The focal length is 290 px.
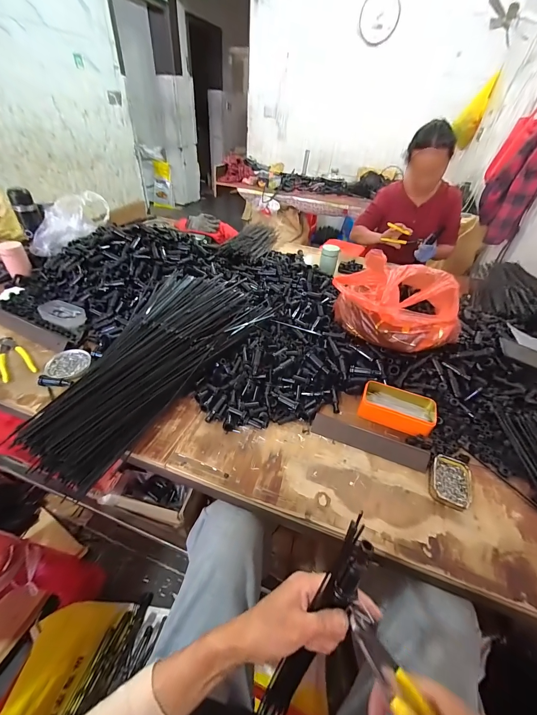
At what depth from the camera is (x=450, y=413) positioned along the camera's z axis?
615mm

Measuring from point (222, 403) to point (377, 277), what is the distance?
469 millimetres

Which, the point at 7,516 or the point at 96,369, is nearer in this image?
the point at 96,369

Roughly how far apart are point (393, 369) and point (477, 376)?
8.09 inches

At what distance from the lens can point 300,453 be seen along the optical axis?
1.779 feet

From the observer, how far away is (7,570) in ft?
2.004

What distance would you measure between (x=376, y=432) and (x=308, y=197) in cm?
201.5

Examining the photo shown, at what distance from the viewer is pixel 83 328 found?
747mm

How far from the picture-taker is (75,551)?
972mm

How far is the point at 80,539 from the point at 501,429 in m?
1.313

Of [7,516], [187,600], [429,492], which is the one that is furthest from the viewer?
[7,516]

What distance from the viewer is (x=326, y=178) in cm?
216.3

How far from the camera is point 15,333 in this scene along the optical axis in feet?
2.416

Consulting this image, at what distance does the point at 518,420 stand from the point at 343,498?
41.0cm

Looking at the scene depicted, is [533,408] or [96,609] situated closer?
[533,408]

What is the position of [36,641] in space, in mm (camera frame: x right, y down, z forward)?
(-574, 704, 712)

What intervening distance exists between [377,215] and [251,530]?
4.470 feet

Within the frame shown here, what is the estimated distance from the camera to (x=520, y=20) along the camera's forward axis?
1587 millimetres

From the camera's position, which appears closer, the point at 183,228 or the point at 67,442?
the point at 67,442

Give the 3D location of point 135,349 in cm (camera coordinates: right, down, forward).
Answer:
(-26.4, -1.5, 57.3)

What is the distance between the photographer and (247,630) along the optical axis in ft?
1.001

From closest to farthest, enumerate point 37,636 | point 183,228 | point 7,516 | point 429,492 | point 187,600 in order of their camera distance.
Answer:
point 187,600
point 429,492
point 37,636
point 7,516
point 183,228

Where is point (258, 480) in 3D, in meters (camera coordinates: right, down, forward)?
(-0.018, 0.215, 0.500)
